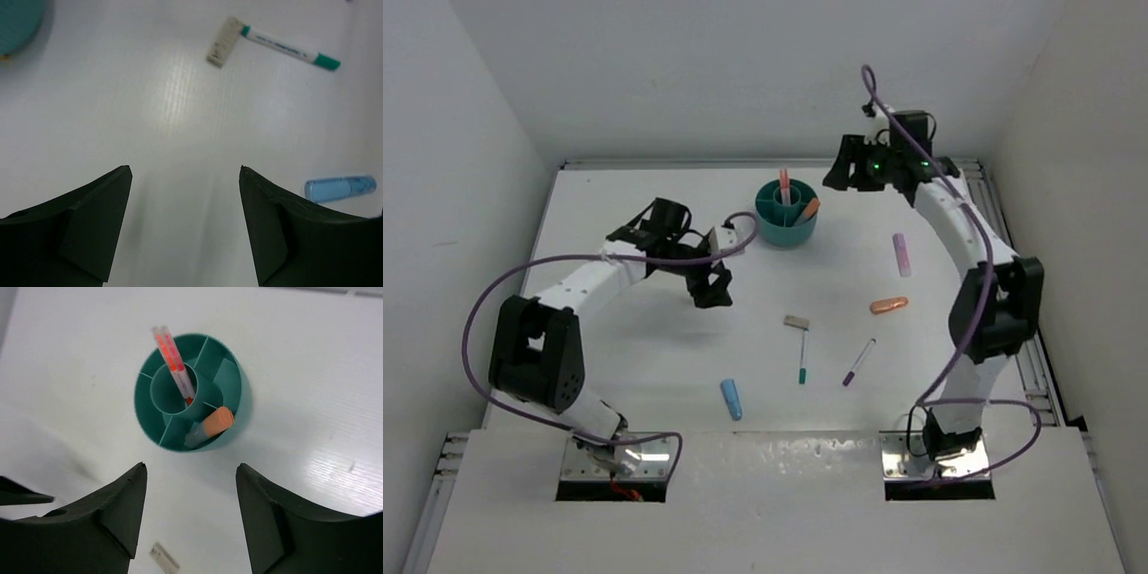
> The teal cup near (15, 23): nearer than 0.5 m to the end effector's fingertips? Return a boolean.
true
